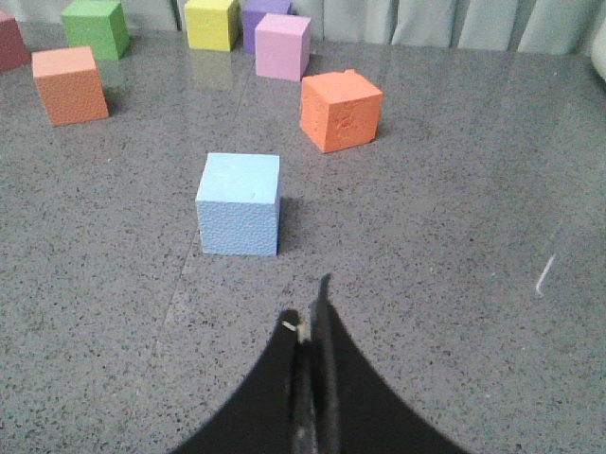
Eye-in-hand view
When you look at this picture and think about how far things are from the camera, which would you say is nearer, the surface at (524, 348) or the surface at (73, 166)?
Looks like the surface at (524, 348).
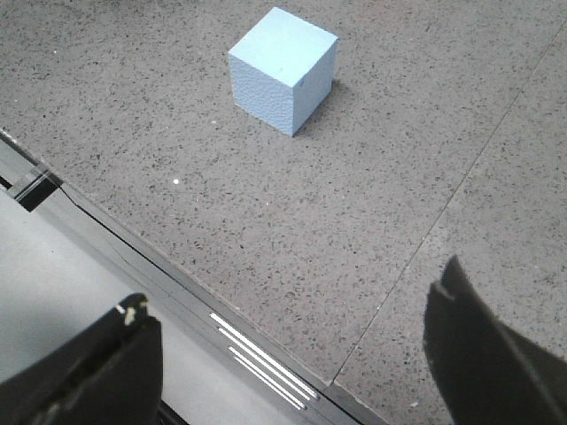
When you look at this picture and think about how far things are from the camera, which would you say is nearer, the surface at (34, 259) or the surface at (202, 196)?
Looks like the surface at (202, 196).
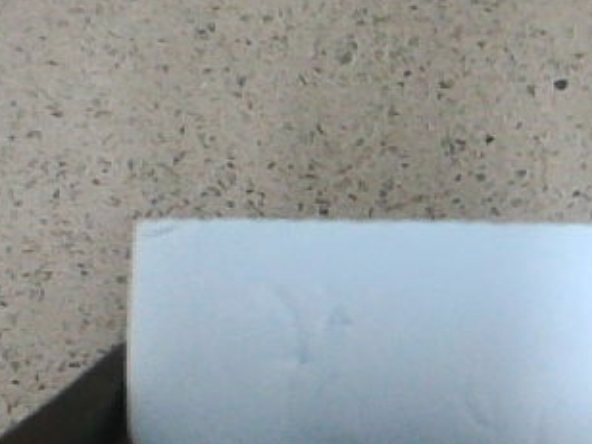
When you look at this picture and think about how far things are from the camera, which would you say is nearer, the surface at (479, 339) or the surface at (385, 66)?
Looks like the surface at (479, 339).
